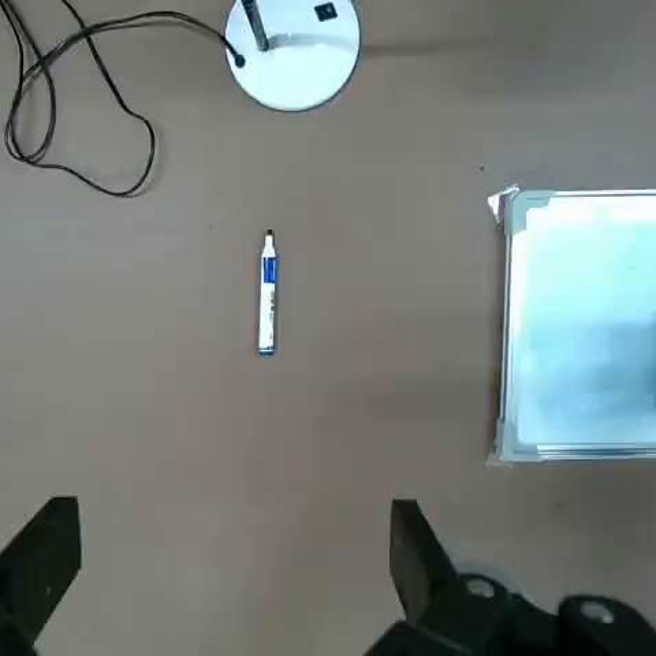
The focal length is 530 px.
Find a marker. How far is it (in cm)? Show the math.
Location: (268, 256)
Edge pixels: (266, 354), (269, 230)
Span in the image = √((269 − 266)² + (354 − 230)²) = 124 px
Real span ≈ 13.6 cm
Depth = focal length × real span / span in the image = 530 × 13.6 / 124 = 58.1 cm
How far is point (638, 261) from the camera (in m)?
0.57
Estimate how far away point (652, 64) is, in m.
0.55
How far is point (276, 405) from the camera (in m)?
0.60
